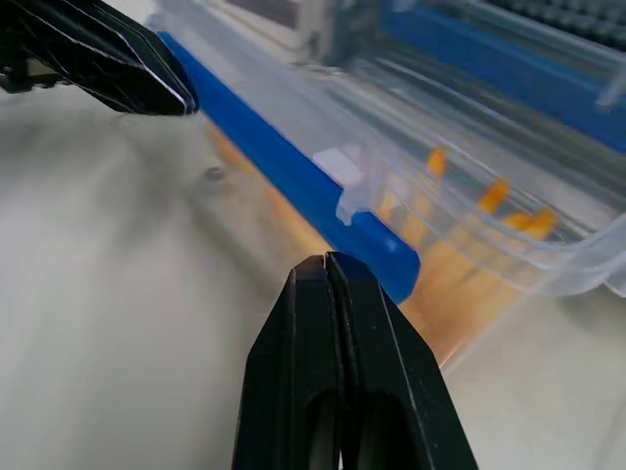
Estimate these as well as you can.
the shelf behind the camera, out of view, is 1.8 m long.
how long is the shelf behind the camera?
the shelf is 1.8 m long.
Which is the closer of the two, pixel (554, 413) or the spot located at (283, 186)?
spot located at (283, 186)
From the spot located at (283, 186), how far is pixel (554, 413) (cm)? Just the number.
12.9
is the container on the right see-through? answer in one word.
yes
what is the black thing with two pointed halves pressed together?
a gripper's fingers
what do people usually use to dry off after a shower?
a towel
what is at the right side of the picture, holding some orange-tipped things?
it's a clear plastic container.
